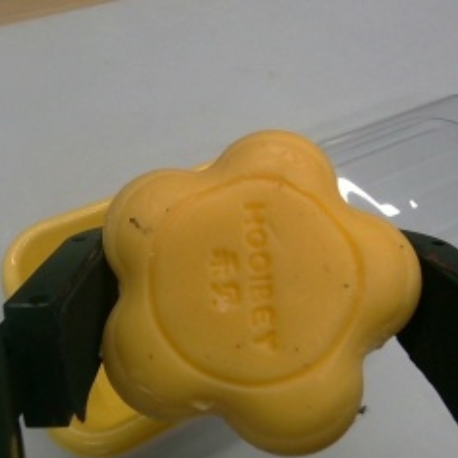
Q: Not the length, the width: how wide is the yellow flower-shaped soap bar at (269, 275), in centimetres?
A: 5.1
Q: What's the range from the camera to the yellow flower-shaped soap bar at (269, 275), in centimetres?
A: 6.4
